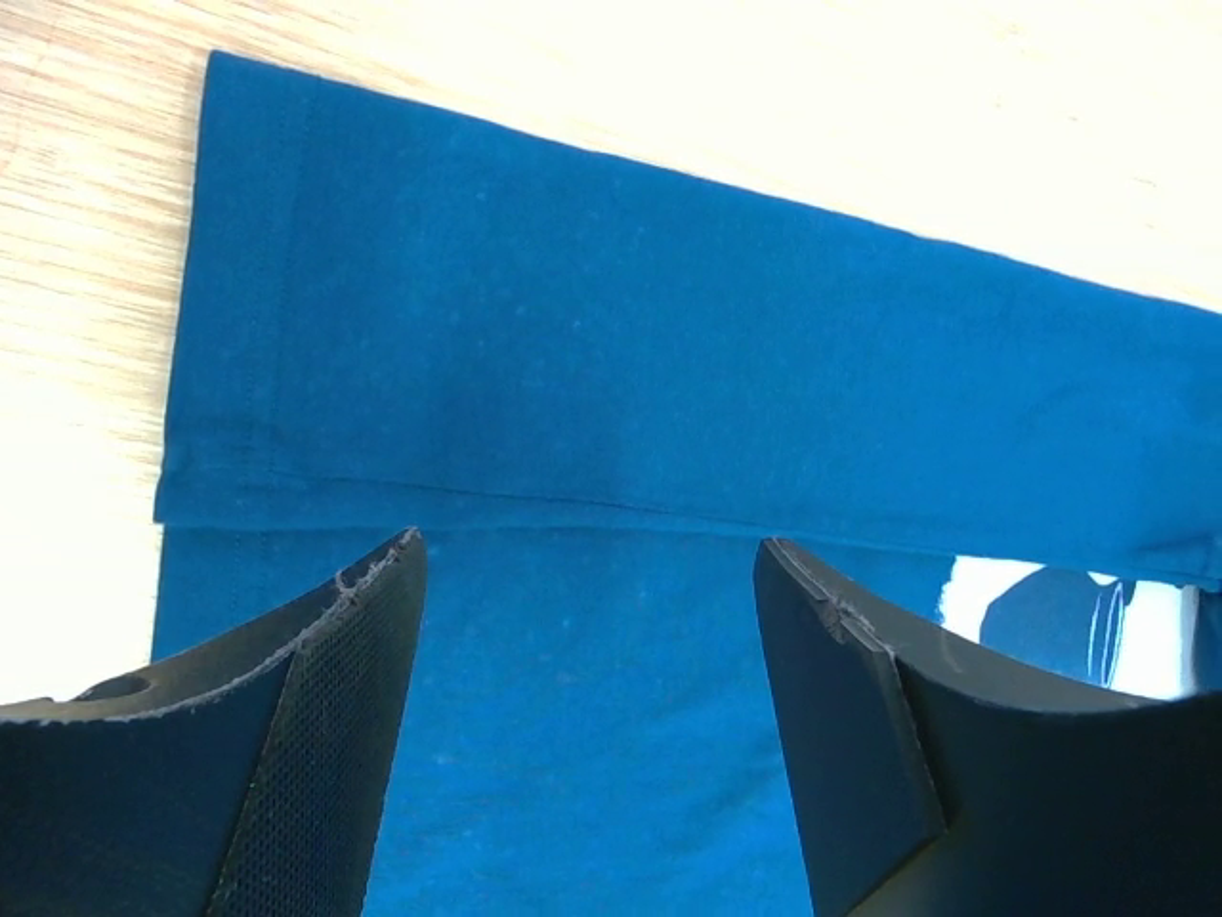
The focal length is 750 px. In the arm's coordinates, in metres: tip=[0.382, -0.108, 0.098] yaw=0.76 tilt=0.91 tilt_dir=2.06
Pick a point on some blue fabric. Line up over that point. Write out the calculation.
Blue fabric: at (604, 371)
Where the gripper would land: (511, 520)
Gap right in the image ≈ 0.029 m
Gap up in the image ≈ 0.047 m
Image right, in the arm's axes = (cos(yaw), sin(yaw)) = (cos(0.76), sin(0.76)) = (0.725, 0.689)
Image up, in the arm's axes = (-sin(yaw), cos(yaw)) = (-0.689, 0.725)
Move = gap right × image right + gap up × image up = 0.029 × (0.725, 0.689) + 0.047 × (-0.689, 0.725) = (-0.011, 0.054) m
Target = tip + move = (0.382, -0.108) + (-0.011, 0.054) = (0.371, -0.054) m
Length of the move = √((-0.011)² + 0.054²) = 0.055 m
Lined up before the move (within 0.02 m)? 0.055 ≥ 0.02, so no
